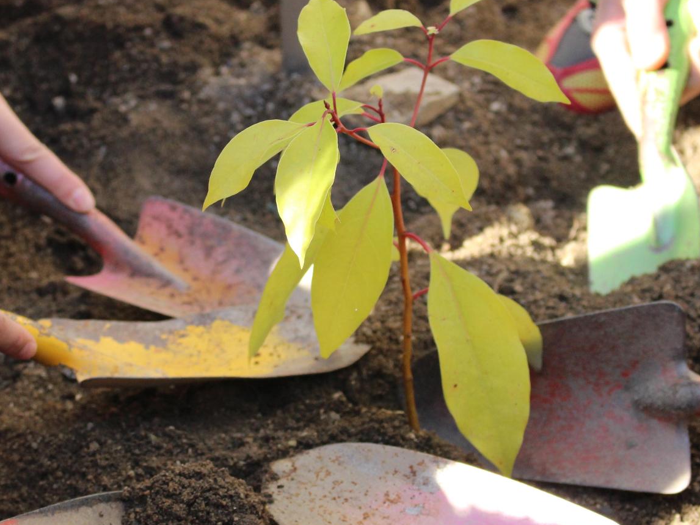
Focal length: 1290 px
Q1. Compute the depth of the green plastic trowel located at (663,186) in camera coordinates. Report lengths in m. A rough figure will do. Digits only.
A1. 0.77

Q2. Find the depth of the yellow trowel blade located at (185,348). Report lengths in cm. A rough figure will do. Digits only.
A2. 69

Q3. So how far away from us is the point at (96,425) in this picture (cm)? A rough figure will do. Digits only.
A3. 67

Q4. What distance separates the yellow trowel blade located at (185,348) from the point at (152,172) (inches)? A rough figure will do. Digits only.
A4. 8

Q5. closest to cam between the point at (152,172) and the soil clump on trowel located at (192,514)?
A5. soil clump on trowel located at (192,514)

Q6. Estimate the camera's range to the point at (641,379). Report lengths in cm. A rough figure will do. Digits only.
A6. 66

